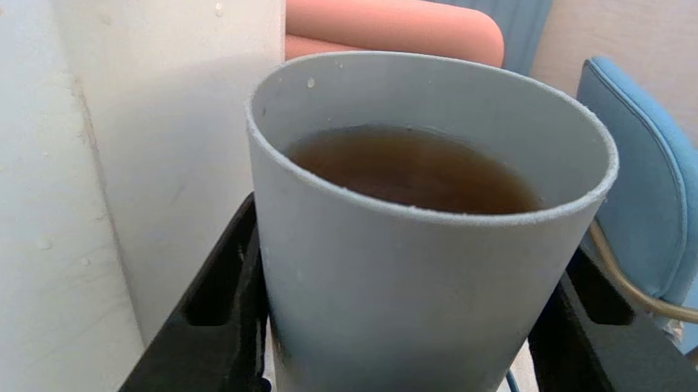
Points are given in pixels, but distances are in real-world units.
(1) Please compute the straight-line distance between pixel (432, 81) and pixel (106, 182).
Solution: approximately 9.6 cm
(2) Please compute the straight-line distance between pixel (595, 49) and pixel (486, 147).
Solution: approximately 98.7 cm
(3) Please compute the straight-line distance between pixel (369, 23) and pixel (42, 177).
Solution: approximately 85.7 cm
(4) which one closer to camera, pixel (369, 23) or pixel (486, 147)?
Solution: pixel (486, 147)
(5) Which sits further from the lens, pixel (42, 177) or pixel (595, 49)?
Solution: pixel (595, 49)
